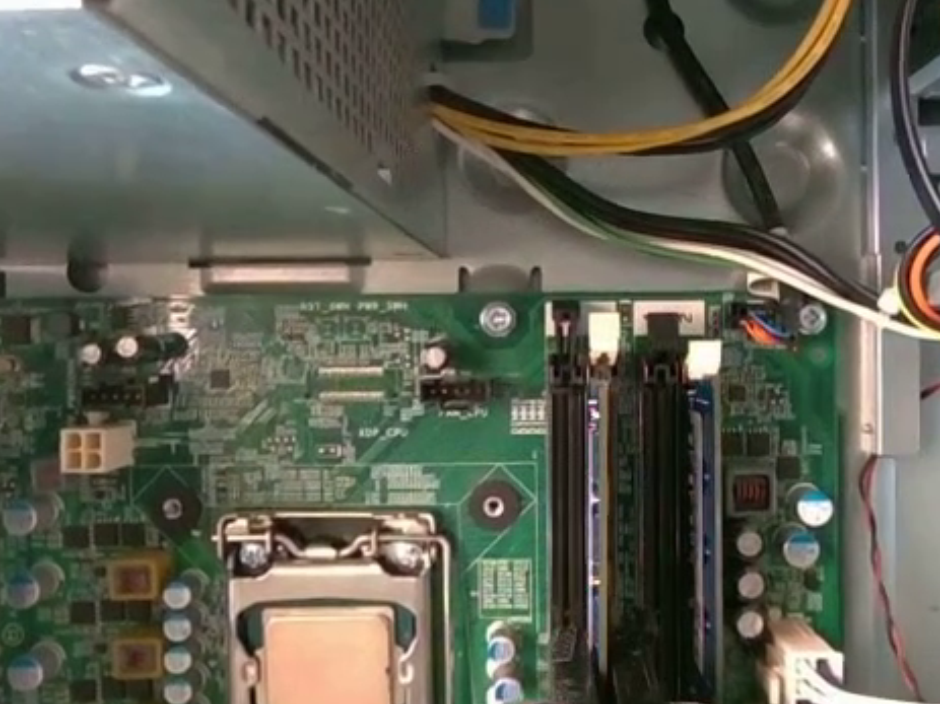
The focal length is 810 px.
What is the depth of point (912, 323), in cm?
17.4
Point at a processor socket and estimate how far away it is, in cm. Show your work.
Location: (331, 664)
Edges: (230, 652), (451, 638)
Size in pixels = √((451 - 230)² + (652 - 638)²) = 221 px
Actual size ≈ 5.0 cm
Depth = focal length × actual size / size in pixels = 810 × 5.0 / 221 = 18.3 cm
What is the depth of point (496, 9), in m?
0.196
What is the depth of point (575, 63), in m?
0.196
